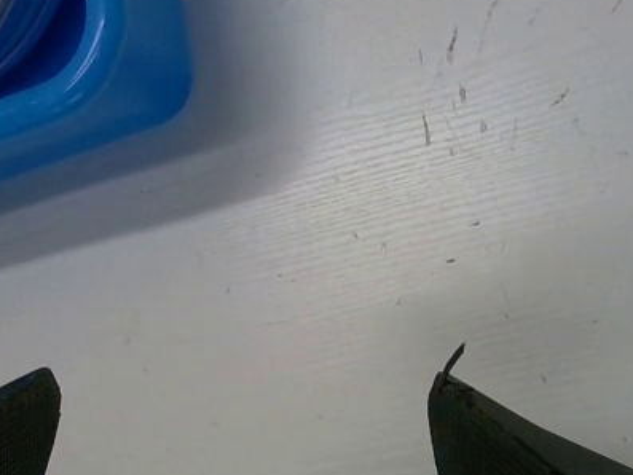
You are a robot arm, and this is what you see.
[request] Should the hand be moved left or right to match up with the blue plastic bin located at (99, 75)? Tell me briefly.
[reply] From what I can see, left.
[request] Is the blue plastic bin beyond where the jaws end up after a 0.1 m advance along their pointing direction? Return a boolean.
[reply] true
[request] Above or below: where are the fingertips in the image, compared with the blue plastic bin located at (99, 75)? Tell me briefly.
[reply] The fingertips appear below the blue plastic bin located at (99, 75) in the image.
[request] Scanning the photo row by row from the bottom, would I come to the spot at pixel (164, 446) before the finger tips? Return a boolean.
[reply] True.
